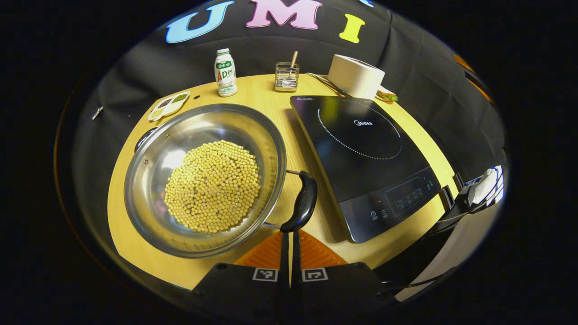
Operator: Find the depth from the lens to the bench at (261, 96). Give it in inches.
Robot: 15.9 in, roughly.
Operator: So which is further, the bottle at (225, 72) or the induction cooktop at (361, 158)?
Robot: It would be the bottle.
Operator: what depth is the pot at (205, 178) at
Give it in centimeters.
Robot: Roughly 21.5 cm from the viewpoint.
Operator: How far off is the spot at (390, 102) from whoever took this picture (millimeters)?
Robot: About 472 mm from the camera.
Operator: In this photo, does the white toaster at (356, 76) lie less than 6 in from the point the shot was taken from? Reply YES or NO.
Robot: NO
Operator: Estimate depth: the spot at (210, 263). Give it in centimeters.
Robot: Depth: 14.3 cm.
